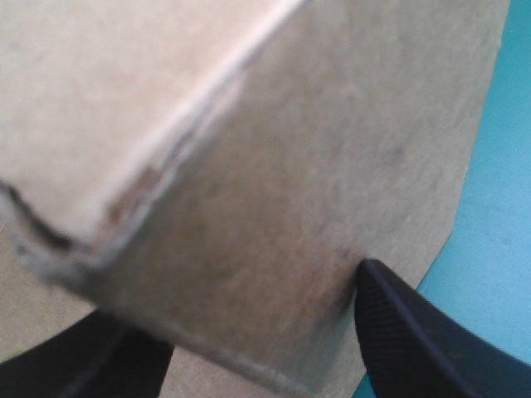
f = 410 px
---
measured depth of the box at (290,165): 7 cm.
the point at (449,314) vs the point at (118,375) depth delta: 12 cm.
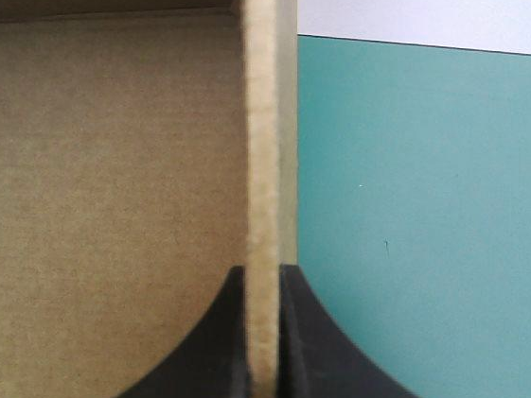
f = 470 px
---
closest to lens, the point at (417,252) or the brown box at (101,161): The brown box at (101,161).
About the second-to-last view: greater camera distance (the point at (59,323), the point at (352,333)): The point at (59,323).
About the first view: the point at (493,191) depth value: 21 cm.
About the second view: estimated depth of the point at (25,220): 17 cm.
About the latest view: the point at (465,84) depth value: 45 cm.
